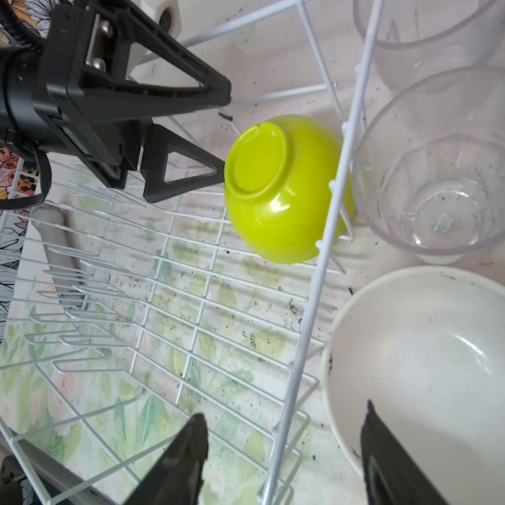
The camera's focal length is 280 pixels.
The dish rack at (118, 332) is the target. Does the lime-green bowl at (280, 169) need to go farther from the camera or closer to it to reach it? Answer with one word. farther
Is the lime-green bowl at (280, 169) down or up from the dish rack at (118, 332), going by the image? up
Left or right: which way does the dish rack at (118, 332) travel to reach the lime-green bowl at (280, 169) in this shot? right
